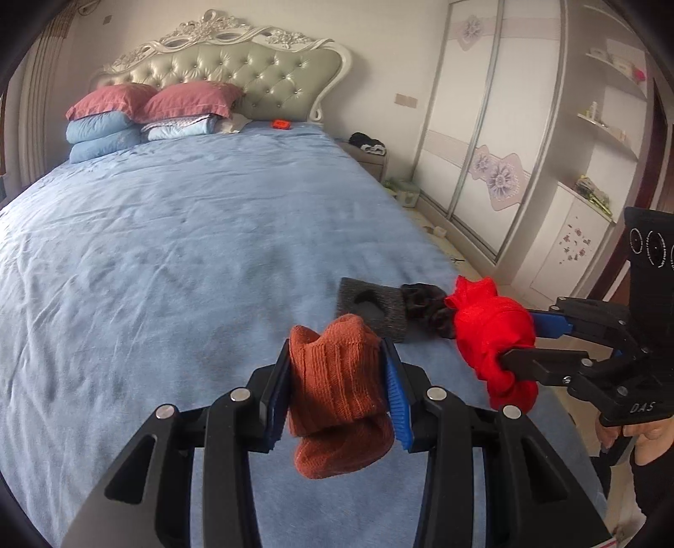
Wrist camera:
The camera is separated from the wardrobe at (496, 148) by 47.8 inches.
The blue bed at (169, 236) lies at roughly 12.8 inches from the camera.
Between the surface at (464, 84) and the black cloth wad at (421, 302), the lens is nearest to the black cloth wad at (421, 302).
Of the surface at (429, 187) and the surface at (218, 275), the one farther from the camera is the surface at (429, 187).
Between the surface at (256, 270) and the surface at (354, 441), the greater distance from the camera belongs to the surface at (256, 270).
